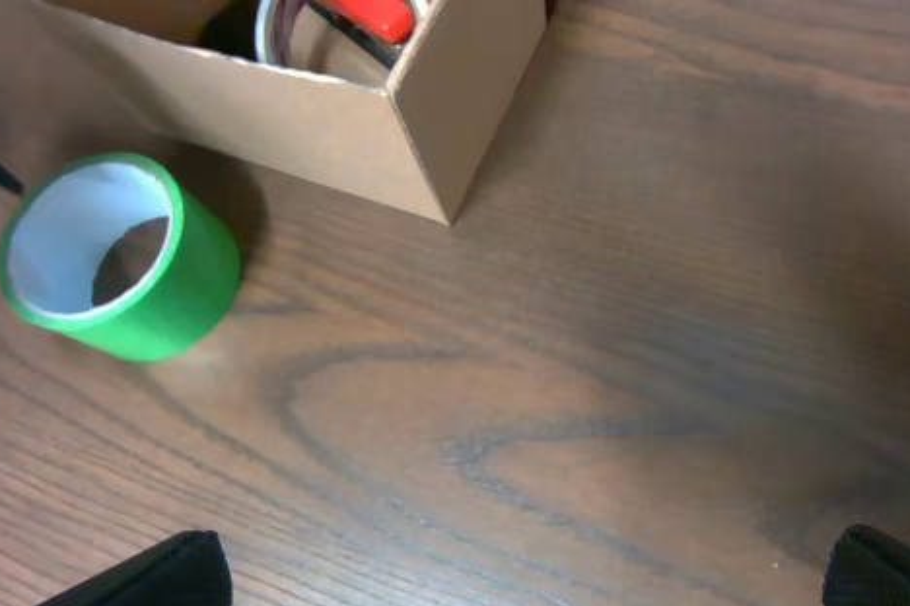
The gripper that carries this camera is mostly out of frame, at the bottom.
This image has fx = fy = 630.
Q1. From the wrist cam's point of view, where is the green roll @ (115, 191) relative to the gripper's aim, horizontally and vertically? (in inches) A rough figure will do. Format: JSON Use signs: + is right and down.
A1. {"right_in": -8, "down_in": -1}

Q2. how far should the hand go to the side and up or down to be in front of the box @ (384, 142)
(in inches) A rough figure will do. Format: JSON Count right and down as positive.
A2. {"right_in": -2, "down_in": -2}

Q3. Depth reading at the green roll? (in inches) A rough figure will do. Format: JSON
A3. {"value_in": 12}

